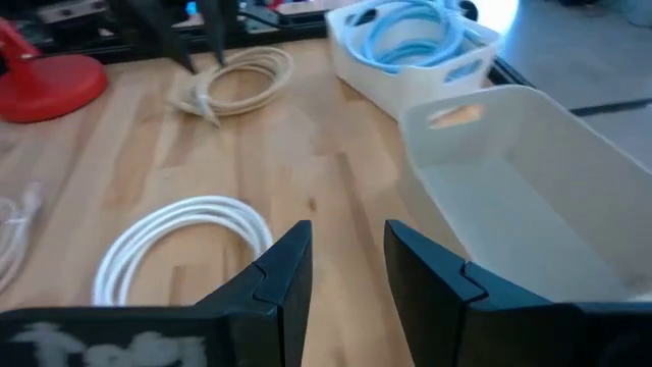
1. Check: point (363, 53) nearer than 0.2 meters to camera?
Nope
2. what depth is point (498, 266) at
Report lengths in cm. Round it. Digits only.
27
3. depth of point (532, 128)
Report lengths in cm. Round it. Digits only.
31
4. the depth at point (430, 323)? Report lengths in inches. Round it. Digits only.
3
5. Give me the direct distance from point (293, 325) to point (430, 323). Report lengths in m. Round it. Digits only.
0.03
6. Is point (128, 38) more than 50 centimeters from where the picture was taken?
Nope
